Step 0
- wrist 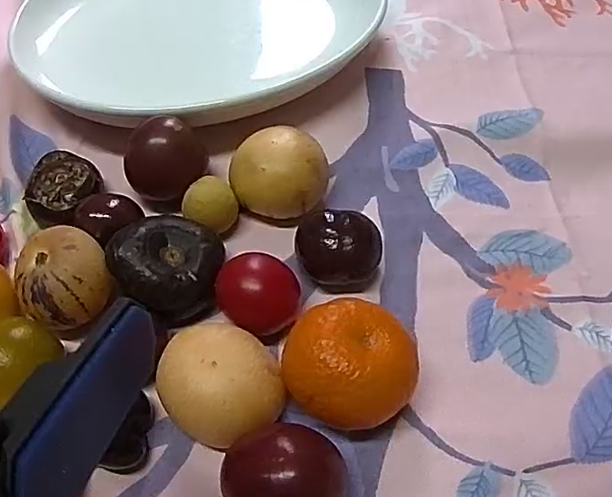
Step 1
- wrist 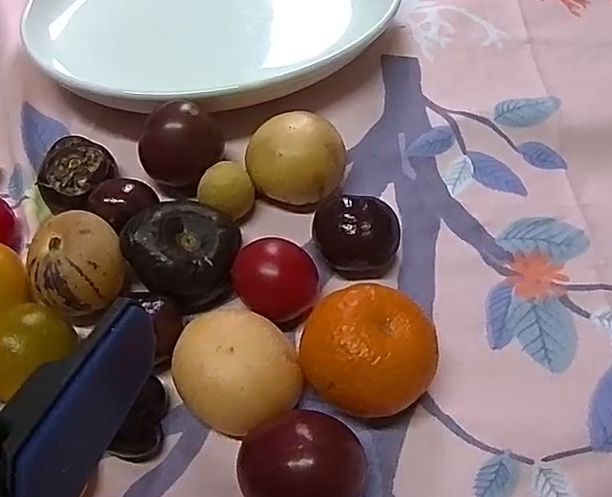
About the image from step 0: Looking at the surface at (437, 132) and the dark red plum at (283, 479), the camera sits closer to the dark red plum at (283, 479).
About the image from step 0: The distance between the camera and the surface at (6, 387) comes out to 0.17 m.
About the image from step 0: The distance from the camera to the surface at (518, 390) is 0.20 m.
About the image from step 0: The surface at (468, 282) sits 0.23 m from the camera.
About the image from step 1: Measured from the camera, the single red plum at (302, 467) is 0.15 m away.
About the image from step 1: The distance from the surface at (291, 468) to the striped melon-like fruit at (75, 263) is 0.11 m.
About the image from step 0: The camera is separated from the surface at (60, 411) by 0.08 m.
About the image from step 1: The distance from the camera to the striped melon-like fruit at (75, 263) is 0.20 m.
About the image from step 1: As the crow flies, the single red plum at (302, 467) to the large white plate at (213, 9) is 0.31 m.
